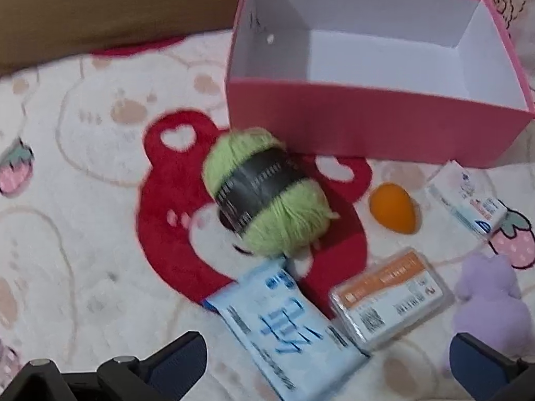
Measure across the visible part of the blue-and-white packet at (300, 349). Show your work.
Physical size ≈ 12.2 cm
Endpoints: (243, 275), (334, 392)
Size in the image = √((334 − 243)² + (392 − 275)²) = 148 px
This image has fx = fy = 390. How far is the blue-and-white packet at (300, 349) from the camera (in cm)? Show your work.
Depth = focal length × physical size / size in the image = 390 × 12.2 / 148 = 32.1 cm
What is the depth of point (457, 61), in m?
0.462
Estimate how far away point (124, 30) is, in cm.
39.1
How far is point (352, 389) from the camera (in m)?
0.306
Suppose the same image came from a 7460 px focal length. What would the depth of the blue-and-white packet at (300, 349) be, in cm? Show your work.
Depth = focal length × physical size / size in the image = 7460 × 12.2 / 148 = 614.9 cm
